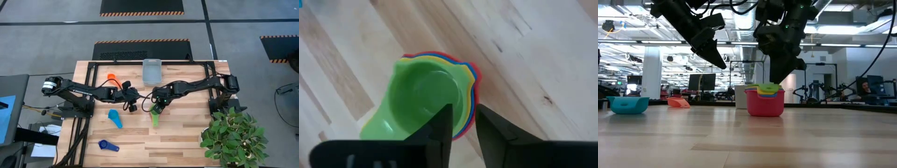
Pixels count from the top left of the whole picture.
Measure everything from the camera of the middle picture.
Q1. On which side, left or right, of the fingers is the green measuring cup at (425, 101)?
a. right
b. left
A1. b. left

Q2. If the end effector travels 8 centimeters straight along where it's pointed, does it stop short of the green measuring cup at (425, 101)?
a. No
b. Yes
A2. a. No

